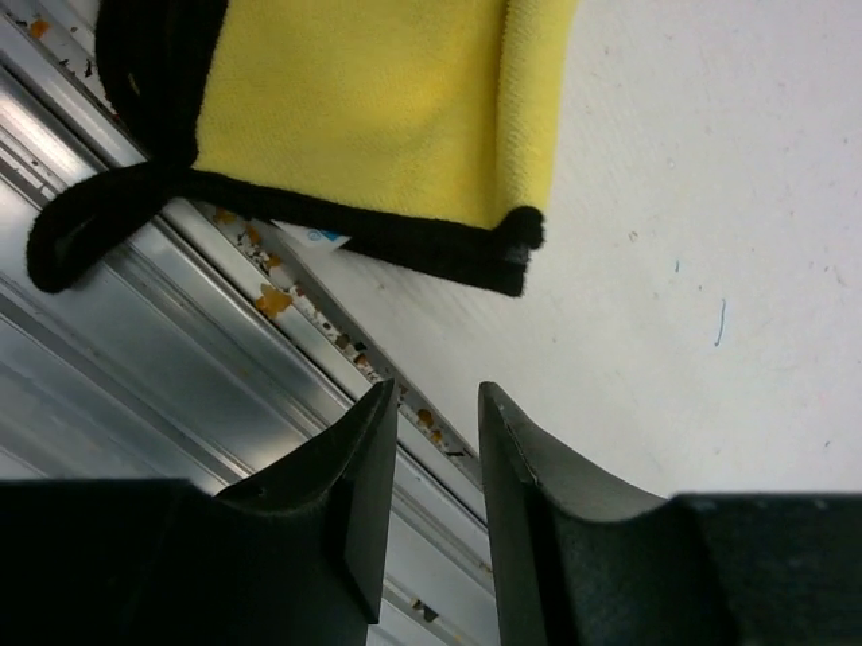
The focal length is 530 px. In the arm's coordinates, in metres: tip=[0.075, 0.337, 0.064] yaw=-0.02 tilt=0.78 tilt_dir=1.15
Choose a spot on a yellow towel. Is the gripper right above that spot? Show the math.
Yellow towel: pixel (391, 124)
Going straight down, the gripper lands at: (384, 354)
Error right in the image: about -0.004 m
Error up in the image: about 0.079 m
Image right, in the arm's axes = (cos(yaw), sin(yaw)) = (cos(-0.02), sin(-0.02)) = (1.000, -0.020)
Image up, in the arm's axes = (-sin(yaw), cos(yaw)) = (0.020, 1.000)
Move = error right * image right + error up * image up = -0.004 * (1.000, -0.020) + 0.079 * (0.020, 1.000) = (-0.002, 0.079) m
Target = tip + move = (0.075, 0.337) + (-0.002, 0.079) = (0.073, 0.416) m
Distance to move = sqrt((-0.002)^2 + 0.079^2) = 0.079 m
Lined up (within 0.02 m)? 0.079 >= 0.02, so no
